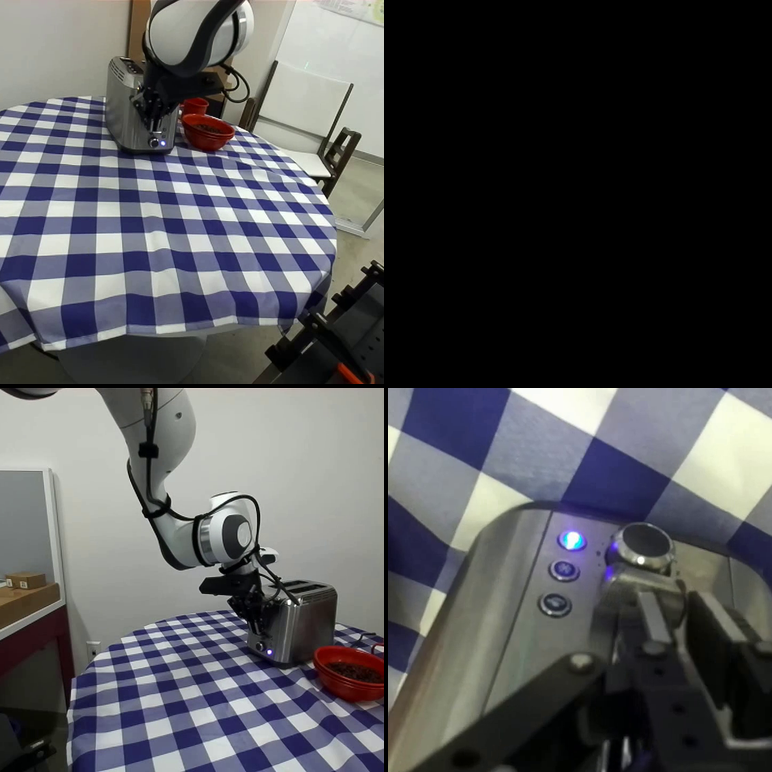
[request] How far is the toaster lever at (634, 580) located from the spot at pixel (769, 432)?
[reply] It's about 8.6 centimeters.
[request] Depth to the toaster lever at (634, 580), please.
[reply] Approximately 17.3 centimeters.
[request] Camera-to-spot at pixel (769, 432) range?
[reply] Roughly 19.9 centimeters from the viewpoint.
[request] Compute the norm of the vector from the spot at pixel (565, 695) to the spot at pixel (545, 674).
[reply] roughly 1.0 centimeters
[request] distance from camera to the spot at pixel (499, 473)?
[reply] It's 23.1 centimeters away.
[request] How far is the spot at pixel (439, 506) from where the picture was taken?
[reply] The spot at pixel (439, 506) sits about 24.8 centimeters away.
[request] Is the spot at pixel (545, 674) nearer the camera than the spot at pixel (668, 410), or is it the reverse?
[reply] The spot at pixel (545, 674).
[request] Distance, the spot at pixel (439, 506) to the spot at pixel (518, 412)?
[reply] Straight line: 6.6 centimeters.
